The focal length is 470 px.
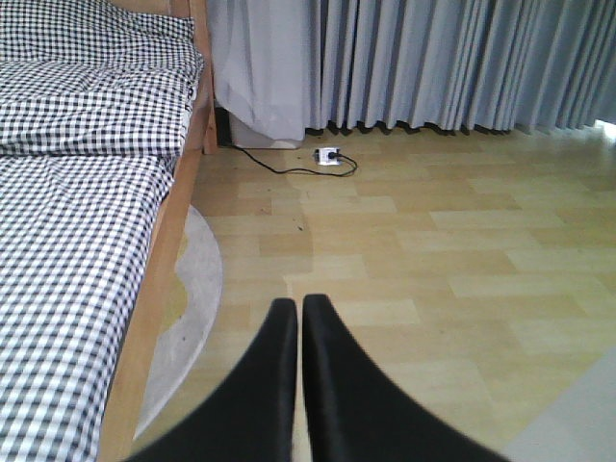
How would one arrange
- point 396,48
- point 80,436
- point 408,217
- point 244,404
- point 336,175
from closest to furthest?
point 244,404, point 80,436, point 408,217, point 336,175, point 396,48

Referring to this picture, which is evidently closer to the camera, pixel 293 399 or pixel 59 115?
pixel 293 399

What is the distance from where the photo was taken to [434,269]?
5.264 feet

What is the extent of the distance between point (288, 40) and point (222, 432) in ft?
7.130

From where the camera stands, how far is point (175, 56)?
1722mm

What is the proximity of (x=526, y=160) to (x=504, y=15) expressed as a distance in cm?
68.3

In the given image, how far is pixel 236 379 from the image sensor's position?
0.268ft

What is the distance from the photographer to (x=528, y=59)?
2333 millimetres

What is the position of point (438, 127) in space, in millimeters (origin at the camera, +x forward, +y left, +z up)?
(2624, -776, 457)

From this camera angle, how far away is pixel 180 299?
1.432 metres

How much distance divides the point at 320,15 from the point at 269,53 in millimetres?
301

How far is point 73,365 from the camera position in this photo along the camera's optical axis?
2.137 feet

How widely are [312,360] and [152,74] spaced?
143.4cm

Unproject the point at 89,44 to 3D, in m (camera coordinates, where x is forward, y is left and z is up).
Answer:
(1.696, 0.729, 0.587)

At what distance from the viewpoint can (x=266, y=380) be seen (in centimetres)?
8.0

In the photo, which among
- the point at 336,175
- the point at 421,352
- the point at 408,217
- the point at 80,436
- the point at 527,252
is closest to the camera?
the point at 80,436

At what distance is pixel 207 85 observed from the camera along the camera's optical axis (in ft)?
6.640

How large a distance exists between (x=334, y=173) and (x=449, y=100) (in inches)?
30.05

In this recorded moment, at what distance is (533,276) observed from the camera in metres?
1.592

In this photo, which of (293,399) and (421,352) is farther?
(421,352)

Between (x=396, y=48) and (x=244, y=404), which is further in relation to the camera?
(x=396, y=48)

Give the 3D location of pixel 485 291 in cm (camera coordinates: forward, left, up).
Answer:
(152.6, -60.0, -25.5)

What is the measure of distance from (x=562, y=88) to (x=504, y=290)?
141.3 cm
